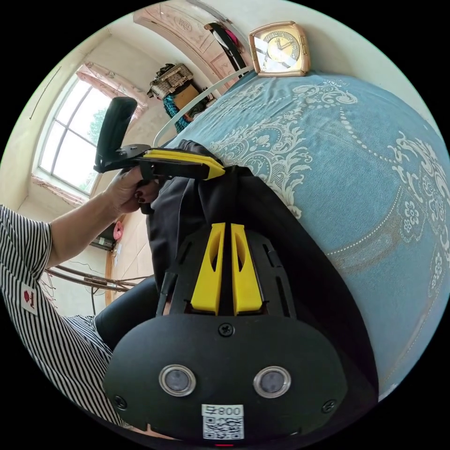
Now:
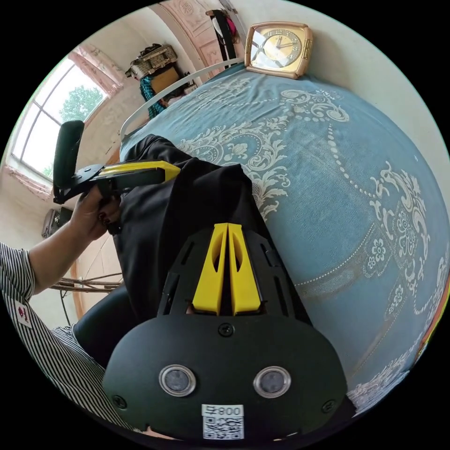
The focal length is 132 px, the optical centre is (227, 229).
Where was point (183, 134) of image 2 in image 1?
[211, 137]
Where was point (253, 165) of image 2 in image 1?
[276, 150]
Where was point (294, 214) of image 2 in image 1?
[320, 184]
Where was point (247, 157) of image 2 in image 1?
[270, 145]
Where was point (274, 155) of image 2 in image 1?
[294, 139]
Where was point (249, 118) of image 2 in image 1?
[267, 115]
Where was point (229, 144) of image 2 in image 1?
[253, 138]
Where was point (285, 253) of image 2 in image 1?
[317, 220]
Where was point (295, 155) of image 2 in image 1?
[313, 136]
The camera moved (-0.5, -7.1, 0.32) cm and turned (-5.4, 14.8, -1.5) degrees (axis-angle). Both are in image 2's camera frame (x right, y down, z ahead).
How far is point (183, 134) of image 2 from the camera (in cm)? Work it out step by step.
Same point in image 1: (211, 137)
Lens distortion: too large to triangulate
Depth ≈ 39.5 cm
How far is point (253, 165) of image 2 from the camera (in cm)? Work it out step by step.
Same point in image 1: (276, 150)
Lens distortion: too large to triangulate
Depth ≈ 27.3 cm
